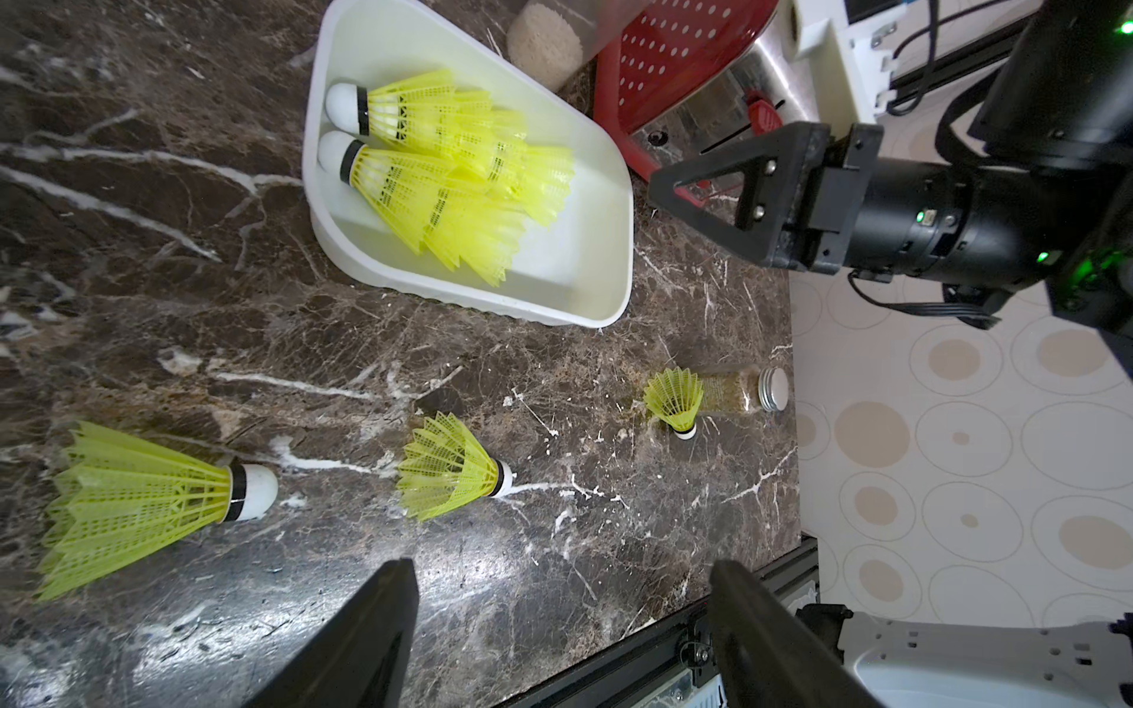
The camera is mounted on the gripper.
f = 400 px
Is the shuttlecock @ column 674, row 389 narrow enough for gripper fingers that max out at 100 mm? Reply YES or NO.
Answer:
YES.
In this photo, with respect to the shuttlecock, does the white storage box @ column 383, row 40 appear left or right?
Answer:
left
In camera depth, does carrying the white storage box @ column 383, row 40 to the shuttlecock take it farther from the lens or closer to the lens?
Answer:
farther
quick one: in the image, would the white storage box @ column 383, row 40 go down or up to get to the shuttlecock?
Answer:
down
